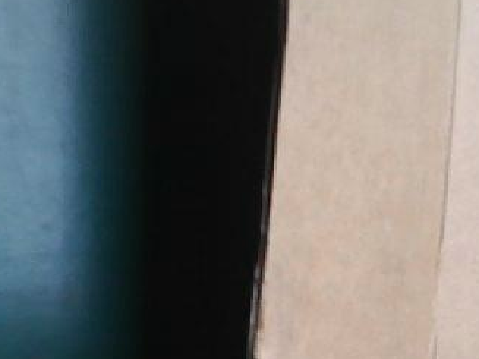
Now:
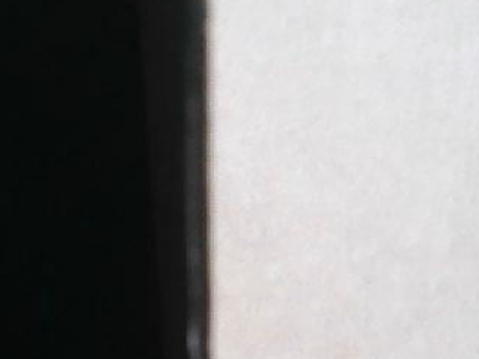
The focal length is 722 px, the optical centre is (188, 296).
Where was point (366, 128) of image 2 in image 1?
out of view
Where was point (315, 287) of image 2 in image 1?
out of view
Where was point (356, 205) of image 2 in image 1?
out of view
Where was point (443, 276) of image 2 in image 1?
out of view
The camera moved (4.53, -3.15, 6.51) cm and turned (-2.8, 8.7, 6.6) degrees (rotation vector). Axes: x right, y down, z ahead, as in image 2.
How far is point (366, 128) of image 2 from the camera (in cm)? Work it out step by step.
Same point in image 1: out of view, so can't triangulate
Depth by eye ~ 21.5 cm
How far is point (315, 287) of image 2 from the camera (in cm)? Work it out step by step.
Same point in image 1: out of view, so can't triangulate
Depth by eye ~ 20.8 cm
